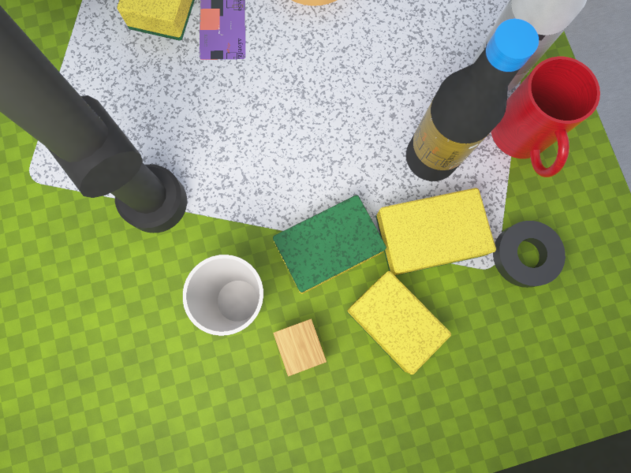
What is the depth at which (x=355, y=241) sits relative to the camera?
51.5cm

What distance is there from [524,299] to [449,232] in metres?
0.115

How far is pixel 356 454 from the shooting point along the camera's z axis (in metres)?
0.504

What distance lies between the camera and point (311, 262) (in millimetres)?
510

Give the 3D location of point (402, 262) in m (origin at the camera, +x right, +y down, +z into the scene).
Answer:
(0.089, 0.027, 0.508)

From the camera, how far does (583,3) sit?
0.439m

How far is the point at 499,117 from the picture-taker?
1.366 feet

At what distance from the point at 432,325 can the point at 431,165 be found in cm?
16.3

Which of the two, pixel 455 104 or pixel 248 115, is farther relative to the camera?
pixel 248 115

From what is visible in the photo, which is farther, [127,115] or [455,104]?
[127,115]

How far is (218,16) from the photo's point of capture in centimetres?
59.0

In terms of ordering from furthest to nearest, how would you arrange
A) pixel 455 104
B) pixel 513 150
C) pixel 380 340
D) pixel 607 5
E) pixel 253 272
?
pixel 607 5 > pixel 513 150 > pixel 380 340 > pixel 253 272 > pixel 455 104

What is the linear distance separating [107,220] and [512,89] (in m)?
0.484

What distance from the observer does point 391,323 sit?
1.613 ft

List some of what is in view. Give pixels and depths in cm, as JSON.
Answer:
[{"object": "bottle", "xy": [470, 103], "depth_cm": 39.7}, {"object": "mug", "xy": [558, 99], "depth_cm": 53.6}, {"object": "block", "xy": [300, 347], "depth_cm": 48.3}]

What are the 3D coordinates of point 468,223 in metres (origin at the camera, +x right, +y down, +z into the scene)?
(0.159, -0.014, 0.516)

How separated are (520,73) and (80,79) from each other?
19.43 inches

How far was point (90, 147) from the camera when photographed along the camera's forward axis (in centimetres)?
34.5
